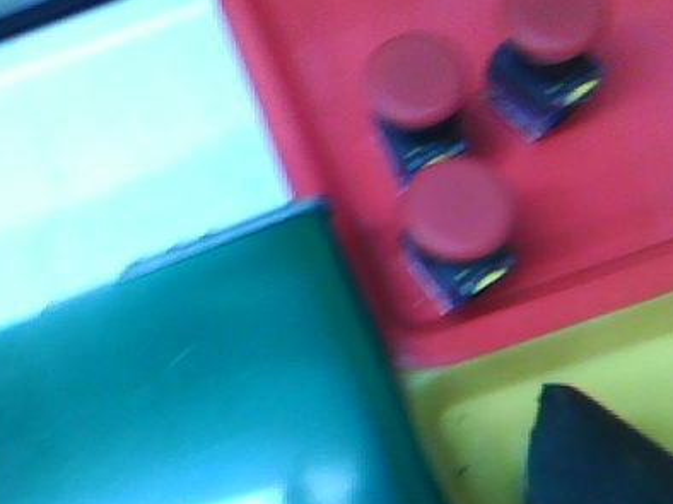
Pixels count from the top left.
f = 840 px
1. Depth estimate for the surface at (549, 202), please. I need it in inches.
14.5in or so.
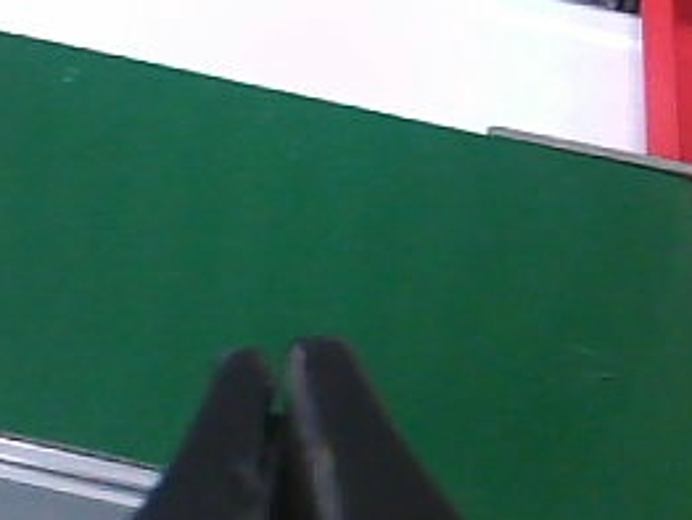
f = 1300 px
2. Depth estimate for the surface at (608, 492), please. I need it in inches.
14.4in or so.
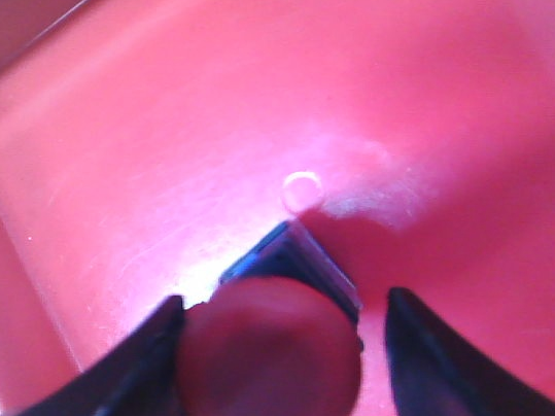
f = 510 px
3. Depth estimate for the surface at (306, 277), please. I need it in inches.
5.3in or so.
